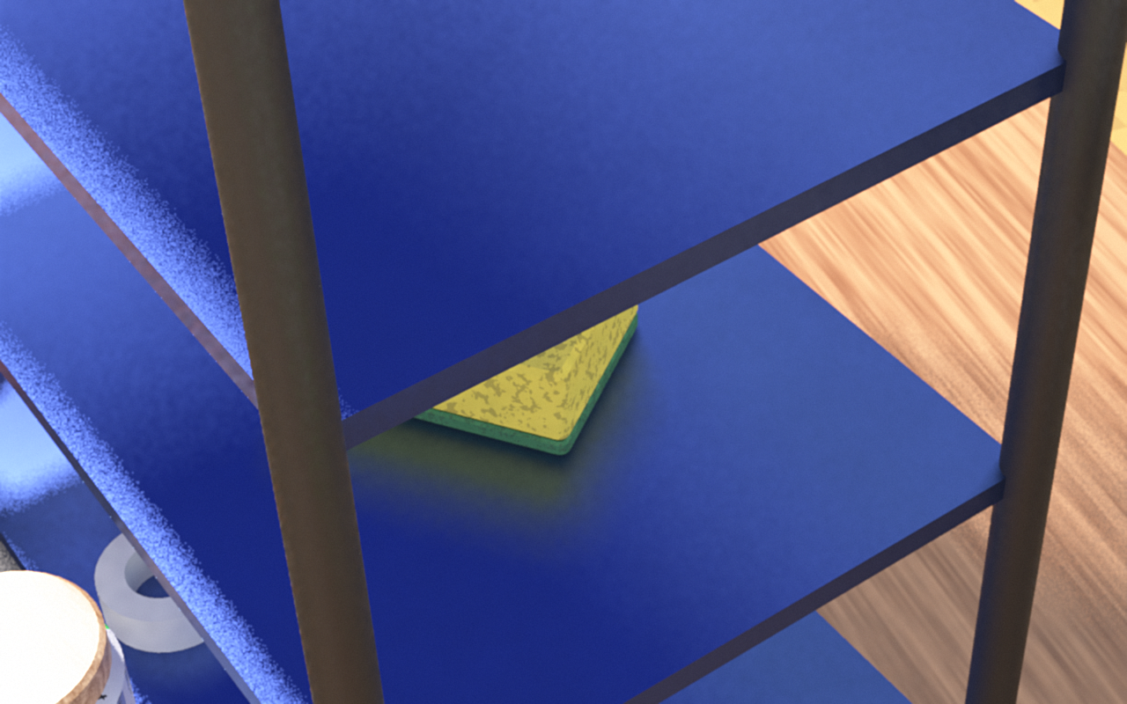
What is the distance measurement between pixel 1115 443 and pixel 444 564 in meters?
0.386

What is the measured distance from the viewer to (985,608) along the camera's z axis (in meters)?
0.752

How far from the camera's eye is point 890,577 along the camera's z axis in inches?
35.62

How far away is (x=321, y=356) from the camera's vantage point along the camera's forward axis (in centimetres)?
47.7

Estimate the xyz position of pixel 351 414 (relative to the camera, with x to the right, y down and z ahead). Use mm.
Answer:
(-49, 14, 506)

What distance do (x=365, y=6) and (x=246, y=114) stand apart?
0.678ft

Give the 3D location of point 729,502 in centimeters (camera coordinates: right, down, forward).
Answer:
(5.3, 4.8, 70.3)

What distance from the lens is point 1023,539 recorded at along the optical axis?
72.1 cm

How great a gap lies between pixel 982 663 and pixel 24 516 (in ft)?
1.351

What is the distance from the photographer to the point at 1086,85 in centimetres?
59.6

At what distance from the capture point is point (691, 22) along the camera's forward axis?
0.615m

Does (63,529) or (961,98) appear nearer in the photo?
(961,98)

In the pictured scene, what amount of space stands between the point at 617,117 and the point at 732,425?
173 millimetres

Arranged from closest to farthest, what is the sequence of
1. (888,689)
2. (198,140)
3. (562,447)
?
(198,140) < (562,447) < (888,689)

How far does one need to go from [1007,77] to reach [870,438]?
0.167 metres

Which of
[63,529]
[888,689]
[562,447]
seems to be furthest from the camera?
[63,529]

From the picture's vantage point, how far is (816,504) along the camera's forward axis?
0.701 metres

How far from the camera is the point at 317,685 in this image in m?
0.551

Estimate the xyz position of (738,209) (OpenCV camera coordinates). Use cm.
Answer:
(4.4, -3.6, 55.4)

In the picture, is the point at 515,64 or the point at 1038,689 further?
the point at 1038,689

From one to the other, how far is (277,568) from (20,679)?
0.097 meters

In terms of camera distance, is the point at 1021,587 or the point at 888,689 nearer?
the point at 1021,587

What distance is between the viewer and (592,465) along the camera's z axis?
2.353 feet
